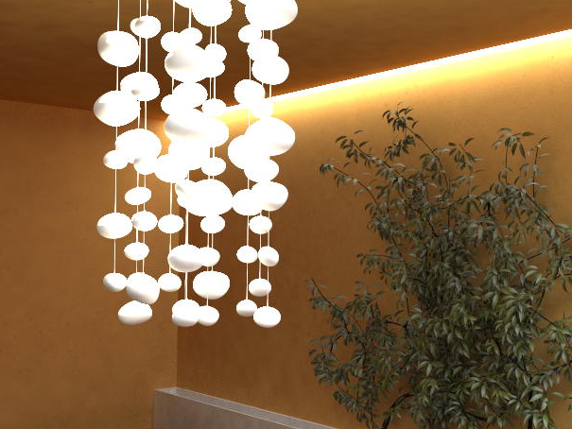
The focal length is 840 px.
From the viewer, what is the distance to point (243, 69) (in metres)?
5.87

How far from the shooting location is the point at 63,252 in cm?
748

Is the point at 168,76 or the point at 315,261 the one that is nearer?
the point at 168,76

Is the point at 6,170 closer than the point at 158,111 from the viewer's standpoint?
Yes

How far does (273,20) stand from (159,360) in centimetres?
590

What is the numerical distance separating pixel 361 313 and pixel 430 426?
89cm

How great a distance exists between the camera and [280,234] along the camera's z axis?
694 cm

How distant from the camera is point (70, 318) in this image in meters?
7.50

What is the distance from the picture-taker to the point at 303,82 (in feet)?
20.6

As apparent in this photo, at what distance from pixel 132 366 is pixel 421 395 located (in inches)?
134

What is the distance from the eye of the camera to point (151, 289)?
2.53 metres

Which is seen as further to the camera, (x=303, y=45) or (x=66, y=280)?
(x=66, y=280)

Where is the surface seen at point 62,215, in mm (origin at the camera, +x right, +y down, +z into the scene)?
(-1989, 14, 7491)

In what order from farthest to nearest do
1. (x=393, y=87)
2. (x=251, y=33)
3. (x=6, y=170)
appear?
(x=6, y=170) → (x=393, y=87) → (x=251, y=33)

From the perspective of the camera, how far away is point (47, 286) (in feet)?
24.2

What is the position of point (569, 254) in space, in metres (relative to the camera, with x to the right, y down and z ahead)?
(1.48, 0.21, 4.36)

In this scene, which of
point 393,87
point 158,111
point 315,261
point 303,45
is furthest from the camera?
point 158,111

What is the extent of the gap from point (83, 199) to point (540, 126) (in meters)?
4.27

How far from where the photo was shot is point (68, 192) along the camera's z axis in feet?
24.7

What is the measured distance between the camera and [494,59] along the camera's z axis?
529cm

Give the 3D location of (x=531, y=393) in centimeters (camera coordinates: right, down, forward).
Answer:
(140, 102, 474)

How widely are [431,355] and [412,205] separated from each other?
1059 millimetres

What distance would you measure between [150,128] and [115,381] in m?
2.41
